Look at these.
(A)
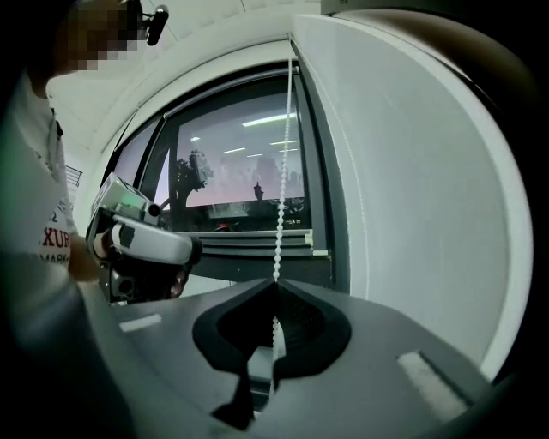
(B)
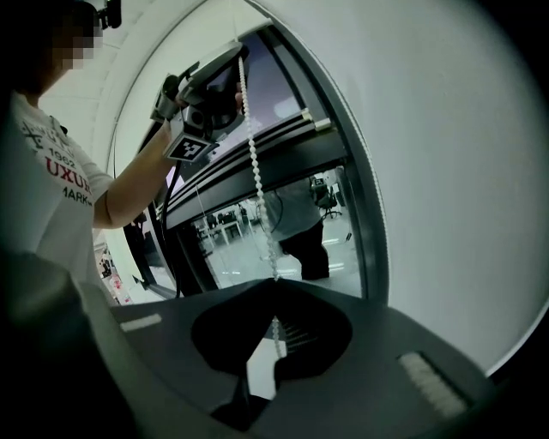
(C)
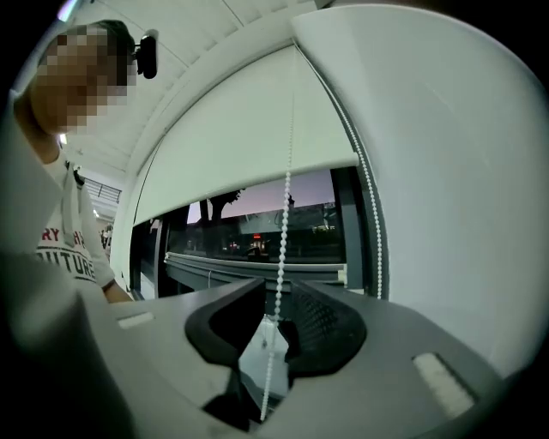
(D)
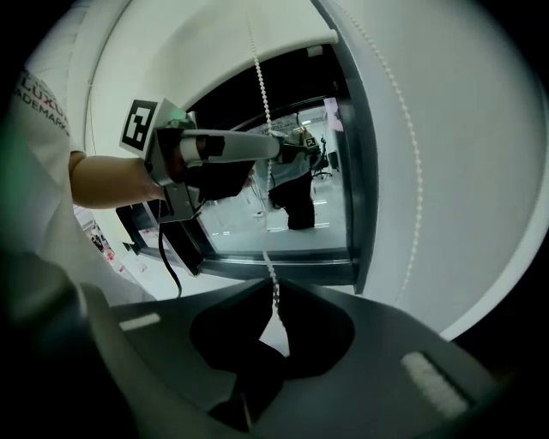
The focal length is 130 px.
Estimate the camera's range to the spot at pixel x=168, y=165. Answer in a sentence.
Seen from the camera, the spot at pixel x=168, y=165 lies at a depth of 0.102 m.
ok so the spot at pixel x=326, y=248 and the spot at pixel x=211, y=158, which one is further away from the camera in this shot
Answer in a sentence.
Comparing the spot at pixel x=326, y=248 with the spot at pixel x=211, y=158, the object at greater depth is the spot at pixel x=326, y=248.
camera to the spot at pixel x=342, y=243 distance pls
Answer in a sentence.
Along the camera's viewing axis, the spot at pixel x=342, y=243 is 0.519 m out.
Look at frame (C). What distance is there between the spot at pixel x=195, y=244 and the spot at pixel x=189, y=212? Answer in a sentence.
The distance from the spot at pixel x=195, y=244 to the spot at pixel x=189, y=212 is 0.179 m.
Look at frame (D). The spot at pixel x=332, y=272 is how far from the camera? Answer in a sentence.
The distance from the camera to the spot at pixel x=332, y=272 is 0.458 m.
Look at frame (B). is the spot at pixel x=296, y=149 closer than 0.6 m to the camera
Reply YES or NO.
YES
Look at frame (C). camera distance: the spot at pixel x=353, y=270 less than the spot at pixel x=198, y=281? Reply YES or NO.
YES
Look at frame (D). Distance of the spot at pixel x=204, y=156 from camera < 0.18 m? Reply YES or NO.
YES
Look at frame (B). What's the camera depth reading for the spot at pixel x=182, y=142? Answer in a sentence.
The spot at pixel x=182, y=142 lies at roughly 0.134 m from the camera.
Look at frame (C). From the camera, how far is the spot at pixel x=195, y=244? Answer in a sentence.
The distance between the lens and the spot at pixel x=195, y=244 is 0.471 m.
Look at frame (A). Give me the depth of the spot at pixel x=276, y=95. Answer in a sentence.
The range from the camera to the spot at pixel x=276, y=95 is 0.455 m.
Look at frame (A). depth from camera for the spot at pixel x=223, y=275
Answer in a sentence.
The picture puts the spot at pixel x=223, y=275 at a depth of 0.317 m.
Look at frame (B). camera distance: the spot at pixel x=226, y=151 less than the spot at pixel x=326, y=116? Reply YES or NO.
NO
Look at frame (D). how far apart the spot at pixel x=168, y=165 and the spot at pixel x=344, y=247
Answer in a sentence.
The estimated distance from the spot at pixel x=344, y=247 to the spot at pixel x=168, y=165 is 0.594 m.
